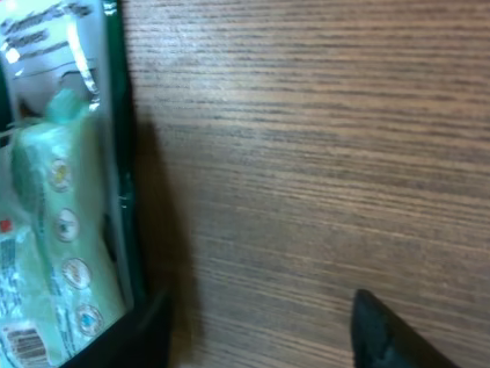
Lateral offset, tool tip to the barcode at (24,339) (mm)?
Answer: Left 108 mm.
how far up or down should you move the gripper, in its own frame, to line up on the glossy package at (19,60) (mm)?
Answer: Up 45 mm.
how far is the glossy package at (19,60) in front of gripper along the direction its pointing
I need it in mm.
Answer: Approx. 104 mm.
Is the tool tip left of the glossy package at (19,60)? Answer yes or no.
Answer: No.
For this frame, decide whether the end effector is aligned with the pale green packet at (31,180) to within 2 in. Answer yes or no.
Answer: No.
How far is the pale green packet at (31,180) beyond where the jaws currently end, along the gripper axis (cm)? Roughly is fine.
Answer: Approx. 7 cm.
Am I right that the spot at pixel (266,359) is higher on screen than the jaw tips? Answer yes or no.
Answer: No.
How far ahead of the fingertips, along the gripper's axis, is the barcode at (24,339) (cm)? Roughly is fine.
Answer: Approx. 5 cm.
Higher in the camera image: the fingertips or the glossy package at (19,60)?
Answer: The glossy package at (19,60).
